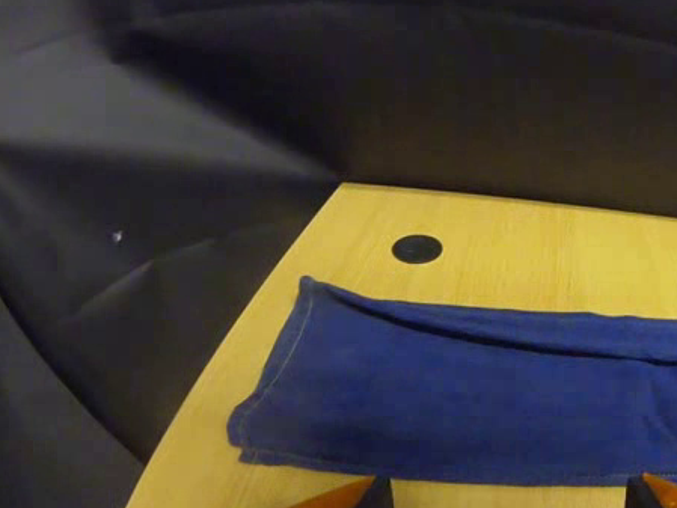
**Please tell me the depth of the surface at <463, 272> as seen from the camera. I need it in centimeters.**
47.8

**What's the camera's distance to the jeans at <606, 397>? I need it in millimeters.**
313

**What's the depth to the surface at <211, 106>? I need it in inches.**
22.2

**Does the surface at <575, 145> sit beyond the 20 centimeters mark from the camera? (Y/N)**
Y

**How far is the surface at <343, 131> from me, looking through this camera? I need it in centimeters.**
55.5

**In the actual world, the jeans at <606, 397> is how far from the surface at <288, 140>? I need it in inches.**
18.6

